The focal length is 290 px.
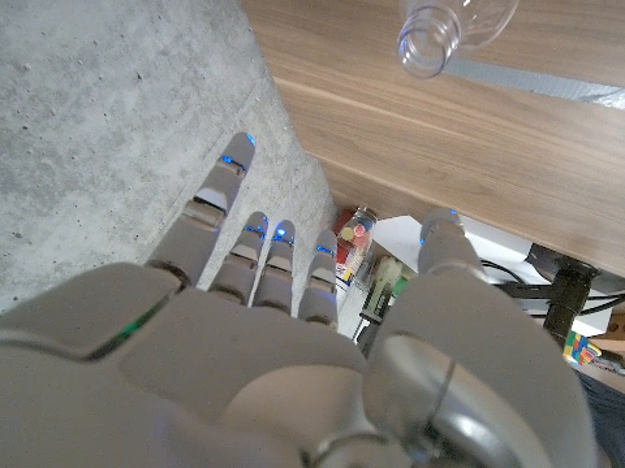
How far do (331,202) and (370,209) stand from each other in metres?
0.132

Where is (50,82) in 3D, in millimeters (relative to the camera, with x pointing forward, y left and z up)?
(256, 218, 116)

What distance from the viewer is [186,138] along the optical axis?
379mm

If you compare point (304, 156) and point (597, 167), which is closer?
point (597, 167)

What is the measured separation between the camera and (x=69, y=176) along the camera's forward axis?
0.292 m

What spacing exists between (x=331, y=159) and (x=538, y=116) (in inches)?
13.73

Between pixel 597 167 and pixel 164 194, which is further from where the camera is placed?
pixel 164 194

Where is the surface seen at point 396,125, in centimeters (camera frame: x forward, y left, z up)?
(38.5, -11.4, 13.5)

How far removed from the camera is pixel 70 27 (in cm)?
25.4

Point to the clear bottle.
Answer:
(445, 30)

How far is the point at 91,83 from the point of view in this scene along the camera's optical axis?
279 mm

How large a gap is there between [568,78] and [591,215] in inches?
7.24

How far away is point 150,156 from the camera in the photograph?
13.74 inches

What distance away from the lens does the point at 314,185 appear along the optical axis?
28.05 inches

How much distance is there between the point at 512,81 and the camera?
25.7cm

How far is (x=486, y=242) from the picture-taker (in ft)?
1.606

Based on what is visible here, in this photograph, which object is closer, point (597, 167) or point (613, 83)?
point (613, 83)

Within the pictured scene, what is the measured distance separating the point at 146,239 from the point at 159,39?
21.4 cm
